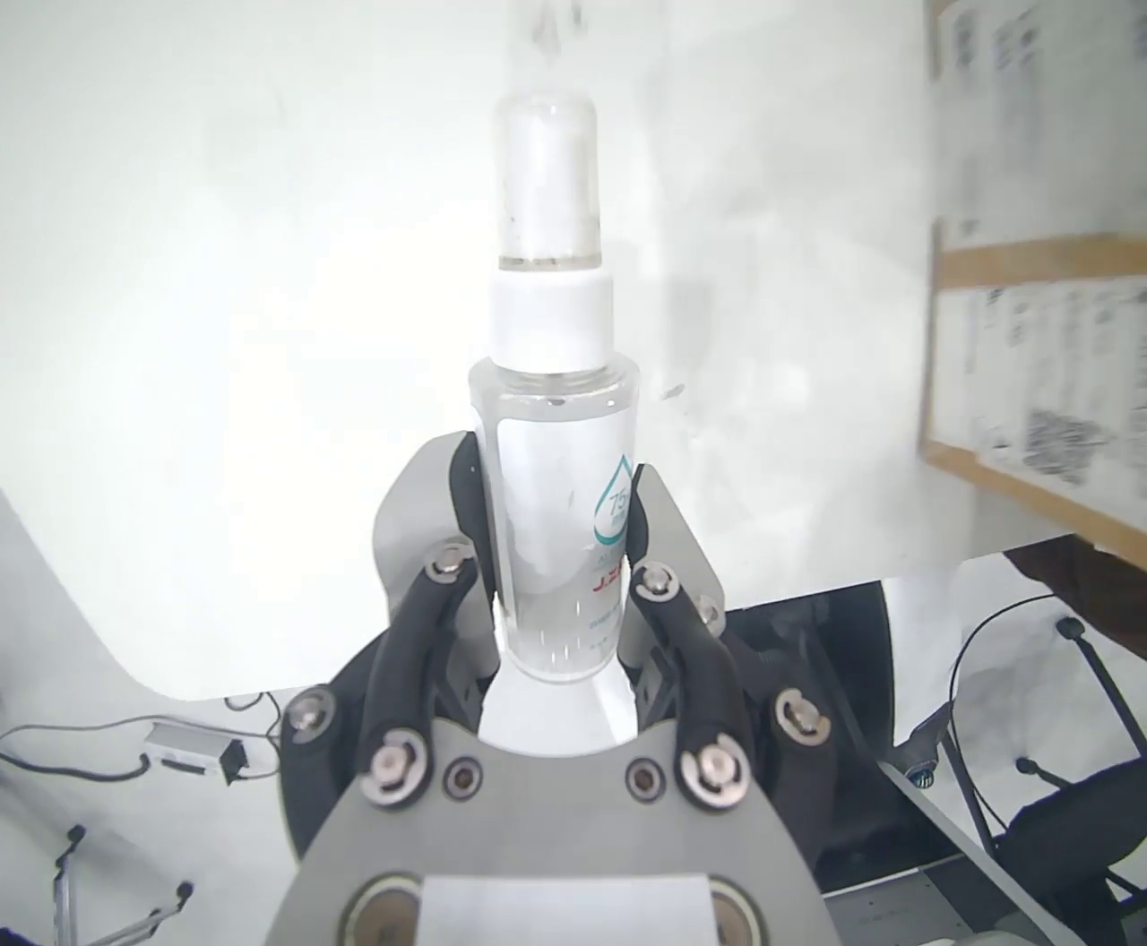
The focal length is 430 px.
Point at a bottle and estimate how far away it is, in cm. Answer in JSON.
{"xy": [551, 395], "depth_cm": 9.3}
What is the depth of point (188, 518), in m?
0.255
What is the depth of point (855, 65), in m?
0.170
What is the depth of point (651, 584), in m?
0.090
